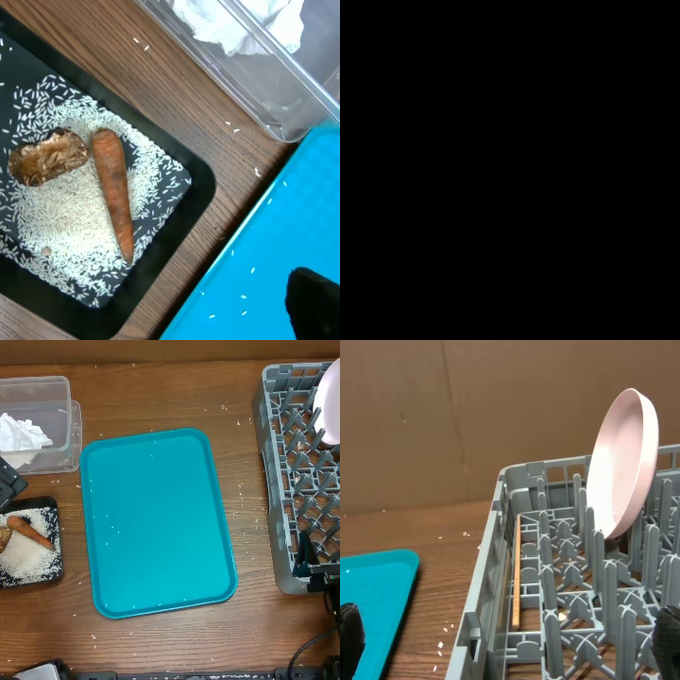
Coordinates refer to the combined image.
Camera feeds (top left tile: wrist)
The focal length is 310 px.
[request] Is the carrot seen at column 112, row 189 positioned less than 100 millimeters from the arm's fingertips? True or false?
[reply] false
